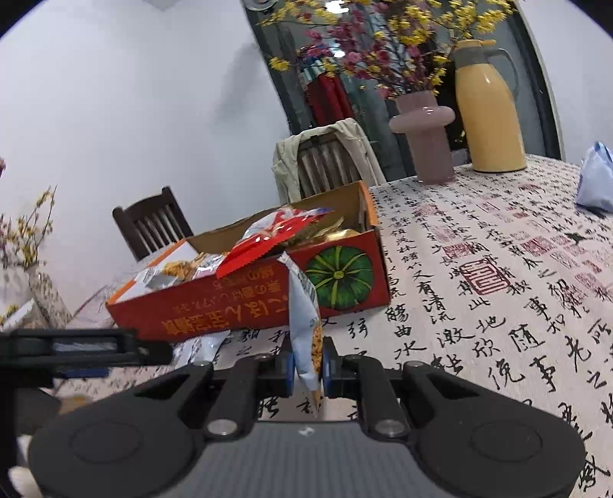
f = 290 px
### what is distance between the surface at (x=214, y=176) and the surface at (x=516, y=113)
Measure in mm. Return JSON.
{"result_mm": 1743}

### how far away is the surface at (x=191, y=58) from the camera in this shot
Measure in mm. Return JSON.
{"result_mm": 1427}

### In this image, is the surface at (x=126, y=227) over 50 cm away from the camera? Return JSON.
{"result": true}

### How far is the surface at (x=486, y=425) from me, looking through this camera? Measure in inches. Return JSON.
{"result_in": 1.9}

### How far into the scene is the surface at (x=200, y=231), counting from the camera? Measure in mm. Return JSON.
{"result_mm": 1459}

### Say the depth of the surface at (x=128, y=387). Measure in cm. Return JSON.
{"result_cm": 24.6}

